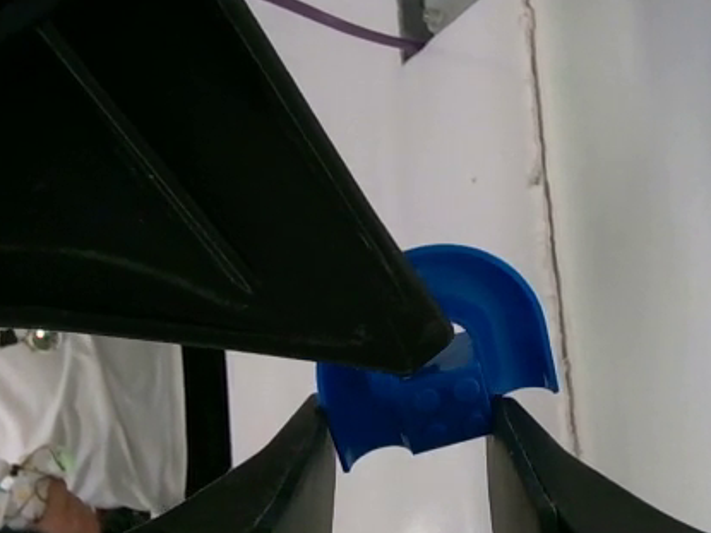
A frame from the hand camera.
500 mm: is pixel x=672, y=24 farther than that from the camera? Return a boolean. False
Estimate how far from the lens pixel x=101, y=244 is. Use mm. Pixel x=101, y=244 has a depth from the camera of 104 mm.
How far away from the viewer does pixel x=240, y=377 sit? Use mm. As far as I can tell, pixel x=240, y=377 is 842 mm from the camera.
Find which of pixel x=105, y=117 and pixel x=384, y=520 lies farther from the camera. When pixel x=105, y=117 and pixel x=384, y=520 are compared by camera distance, the farther is pixel x=384, y=520.
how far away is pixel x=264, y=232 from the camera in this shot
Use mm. The camera's distance to pixel x=264, y=232 comes out to 109 mm.
